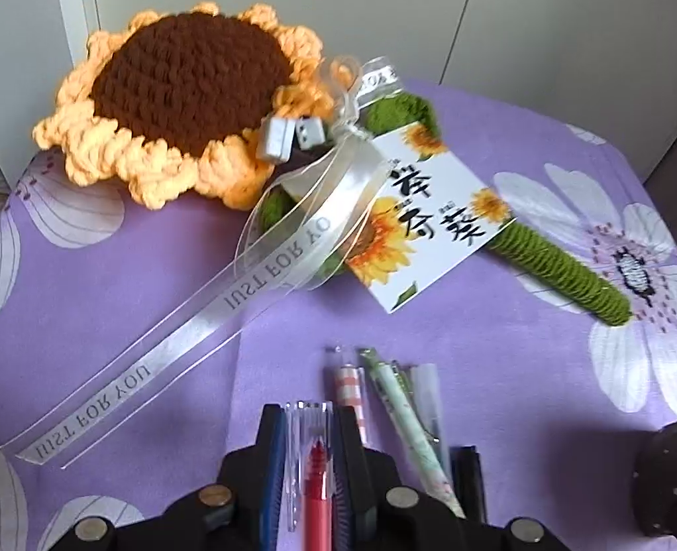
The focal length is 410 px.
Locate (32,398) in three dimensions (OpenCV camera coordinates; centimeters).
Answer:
(-14.5, 5.5, 14.7)

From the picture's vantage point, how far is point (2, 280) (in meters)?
0.179

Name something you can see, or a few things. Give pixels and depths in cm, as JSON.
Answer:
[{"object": "crocheted sunflower", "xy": [186, 101], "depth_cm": 19.7}, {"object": "red gel pen", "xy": [315, 546], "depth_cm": 10.1}, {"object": "card", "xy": [424, 221], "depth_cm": 21.1}, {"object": "ribbon", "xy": [179, 347], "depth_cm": 17.7}, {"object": "purple flowered cloth", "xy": [100, 294], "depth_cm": 18.6}]

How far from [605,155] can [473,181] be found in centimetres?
27.7

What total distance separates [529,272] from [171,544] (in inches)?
9.72

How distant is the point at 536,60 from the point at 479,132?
348 mm

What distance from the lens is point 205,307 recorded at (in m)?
0.186

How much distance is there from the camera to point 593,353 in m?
0.217

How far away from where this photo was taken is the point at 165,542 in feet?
0.186

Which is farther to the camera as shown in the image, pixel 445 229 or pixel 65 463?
pixel 445 229

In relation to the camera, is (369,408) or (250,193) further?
(250,193)

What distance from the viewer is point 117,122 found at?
19.7 cm

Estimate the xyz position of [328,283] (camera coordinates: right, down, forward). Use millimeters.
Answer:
(-5, 4, 212)

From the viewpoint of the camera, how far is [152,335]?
17.8 cm

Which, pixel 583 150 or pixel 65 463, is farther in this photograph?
pixel 583 150

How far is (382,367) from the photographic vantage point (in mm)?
182

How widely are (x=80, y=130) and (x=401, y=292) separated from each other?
197 mm

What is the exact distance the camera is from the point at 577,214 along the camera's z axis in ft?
0.960
